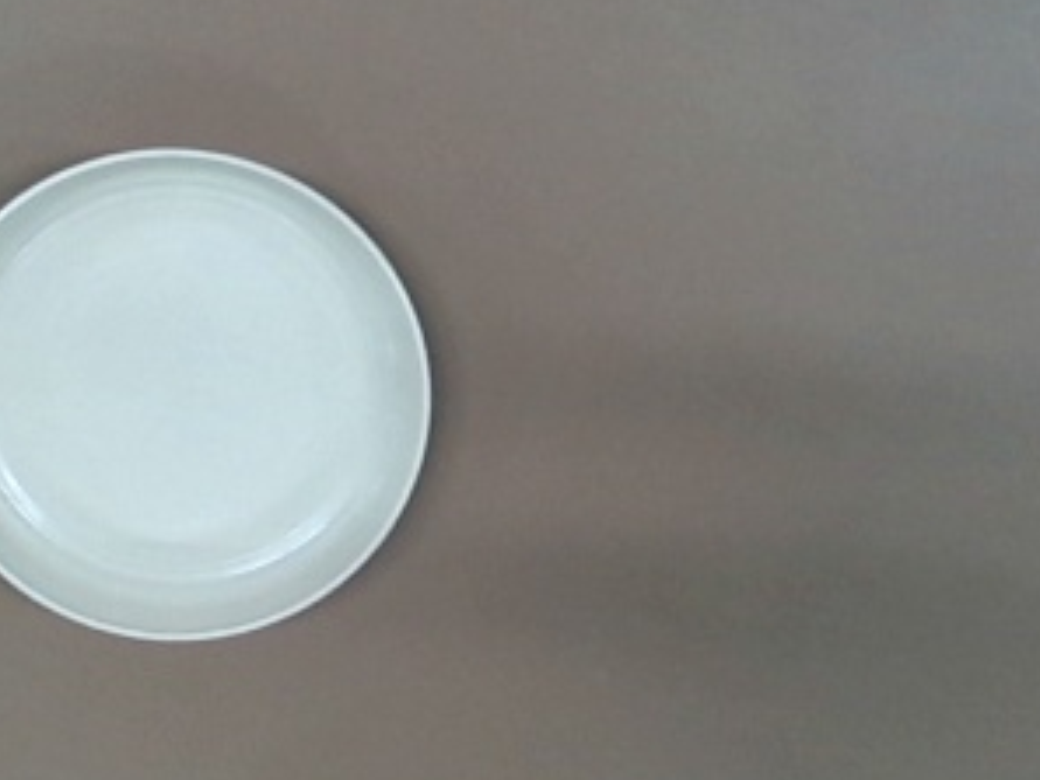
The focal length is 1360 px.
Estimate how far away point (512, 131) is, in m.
0.527
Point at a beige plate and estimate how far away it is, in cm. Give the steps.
Location: (176, 393)
Edges: (175, 152), (175, 641)
Size in the image = 641 - 152 = 489 px
Physical size ≈ 19.9 cm
Depth = focal length · physical size / size in the image = 1360 · 19.9 / 489 = 55.3 cm
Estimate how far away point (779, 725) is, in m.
0.589
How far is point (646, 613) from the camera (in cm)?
57.5
